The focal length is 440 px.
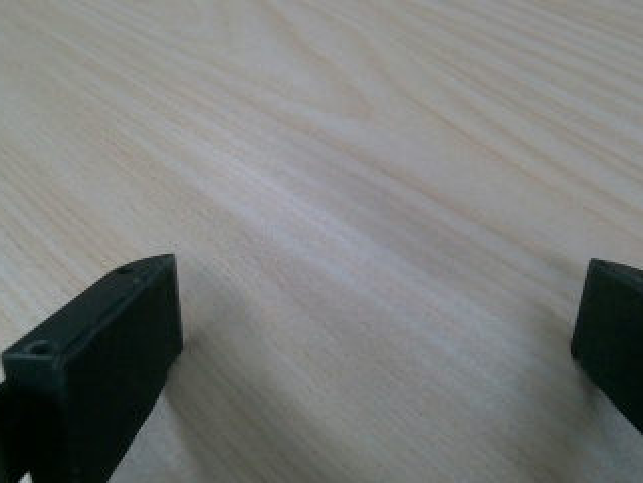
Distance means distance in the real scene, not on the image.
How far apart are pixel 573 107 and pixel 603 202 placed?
0.113 feet

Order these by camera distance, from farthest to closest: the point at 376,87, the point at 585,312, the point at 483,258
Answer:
1. the point at 376,87
2. the point at 483,258
3. the point at 585,312

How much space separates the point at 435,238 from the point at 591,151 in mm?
56

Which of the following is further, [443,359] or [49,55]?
[49,55]

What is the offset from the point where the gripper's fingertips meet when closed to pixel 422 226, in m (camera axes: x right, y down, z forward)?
(0.015, -0.010, 0.001)

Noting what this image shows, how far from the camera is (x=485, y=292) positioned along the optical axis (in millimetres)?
104

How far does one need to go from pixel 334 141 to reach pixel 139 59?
0.074 metres

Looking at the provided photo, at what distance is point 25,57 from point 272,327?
12.8cm

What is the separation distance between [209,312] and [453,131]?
8.5cm

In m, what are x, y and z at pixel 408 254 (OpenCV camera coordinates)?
(0.022, 0.003, 0.110)

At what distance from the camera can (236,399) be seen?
95 mm

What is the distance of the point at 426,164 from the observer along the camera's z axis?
0.123 metres

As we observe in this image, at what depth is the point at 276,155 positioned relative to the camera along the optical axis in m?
0.125

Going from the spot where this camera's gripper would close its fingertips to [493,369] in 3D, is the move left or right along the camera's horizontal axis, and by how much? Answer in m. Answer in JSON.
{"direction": "right", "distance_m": 0.026}

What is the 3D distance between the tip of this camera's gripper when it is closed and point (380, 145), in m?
0.037

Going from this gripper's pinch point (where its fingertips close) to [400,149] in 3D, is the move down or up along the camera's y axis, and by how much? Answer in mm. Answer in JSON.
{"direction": "up", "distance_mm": 33}

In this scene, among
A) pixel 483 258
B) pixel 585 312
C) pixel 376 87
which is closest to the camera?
pixel 585 312

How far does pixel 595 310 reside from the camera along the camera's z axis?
0.077 meters

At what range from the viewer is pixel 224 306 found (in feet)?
0.343

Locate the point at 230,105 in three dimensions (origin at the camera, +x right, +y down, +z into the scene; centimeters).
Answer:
(-2.8, -4.2, 13.4)

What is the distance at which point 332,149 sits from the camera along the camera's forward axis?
4.94 inches

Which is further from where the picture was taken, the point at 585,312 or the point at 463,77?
the point at 463,77

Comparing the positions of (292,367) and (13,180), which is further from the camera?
(13,180)

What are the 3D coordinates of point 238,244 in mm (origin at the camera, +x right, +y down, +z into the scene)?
(-21, 1, 112)

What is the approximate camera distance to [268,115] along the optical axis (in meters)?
0.132

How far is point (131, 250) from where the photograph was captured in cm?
11.2

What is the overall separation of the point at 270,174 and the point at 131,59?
0.068 m
